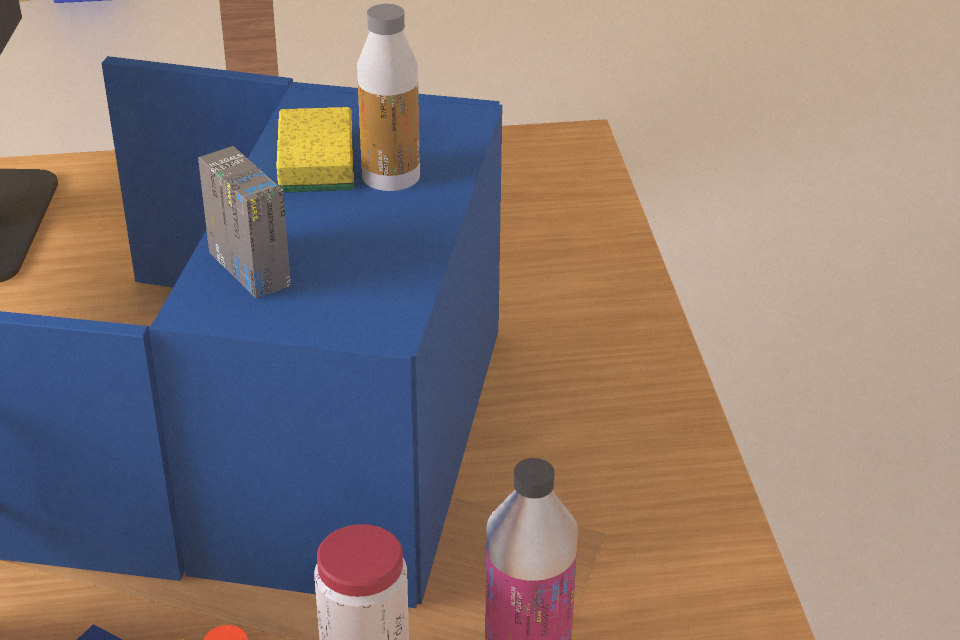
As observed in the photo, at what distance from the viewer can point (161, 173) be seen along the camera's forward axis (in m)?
1.58

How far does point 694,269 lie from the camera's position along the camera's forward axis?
3.09 m

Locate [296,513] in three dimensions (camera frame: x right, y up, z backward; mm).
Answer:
(-148, -156, -1266)

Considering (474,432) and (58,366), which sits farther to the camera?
(474,432)

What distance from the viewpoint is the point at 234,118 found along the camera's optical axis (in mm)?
1518

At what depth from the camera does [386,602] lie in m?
1.15

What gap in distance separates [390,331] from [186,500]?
0.24m

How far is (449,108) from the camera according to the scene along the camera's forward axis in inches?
56.96

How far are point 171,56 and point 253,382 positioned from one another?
2.75 m

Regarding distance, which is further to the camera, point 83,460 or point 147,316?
point 147,316

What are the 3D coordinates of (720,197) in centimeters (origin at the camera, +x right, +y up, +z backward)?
(50.5, 25.7, -330.4)

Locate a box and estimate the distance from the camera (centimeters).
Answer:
[245, 221], 116.9 centimeters

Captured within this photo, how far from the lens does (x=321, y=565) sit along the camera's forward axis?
3.763 ft

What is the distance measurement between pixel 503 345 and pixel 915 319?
1.59 metres

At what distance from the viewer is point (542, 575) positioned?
117.4 cm

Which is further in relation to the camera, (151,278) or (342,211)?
(151,278)

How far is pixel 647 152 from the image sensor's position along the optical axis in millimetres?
3449

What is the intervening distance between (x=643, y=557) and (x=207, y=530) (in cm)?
37.2
